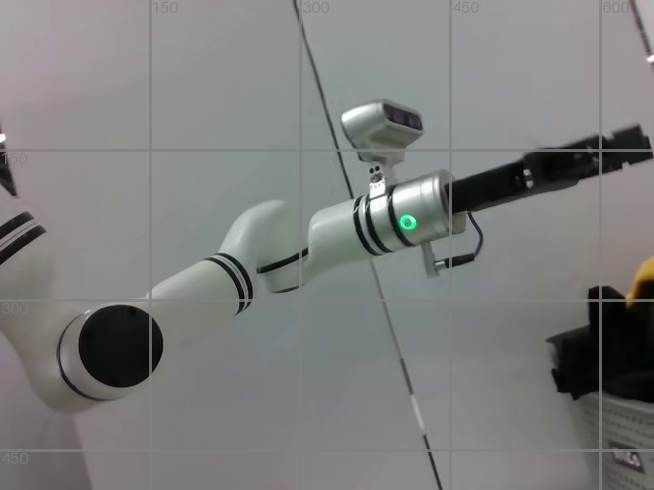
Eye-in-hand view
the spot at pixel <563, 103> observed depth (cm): 73.2
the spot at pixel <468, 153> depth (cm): 73.8
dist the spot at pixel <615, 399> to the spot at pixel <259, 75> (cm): 52.1
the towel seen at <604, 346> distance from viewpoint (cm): 60.0
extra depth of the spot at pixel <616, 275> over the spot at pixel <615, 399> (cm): 15.5
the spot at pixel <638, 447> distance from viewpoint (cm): 54.4
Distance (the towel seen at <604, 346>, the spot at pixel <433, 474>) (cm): 25.6
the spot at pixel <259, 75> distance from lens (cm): 74.7
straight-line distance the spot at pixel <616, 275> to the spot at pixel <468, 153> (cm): 22.2
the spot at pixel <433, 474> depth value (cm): 72.6
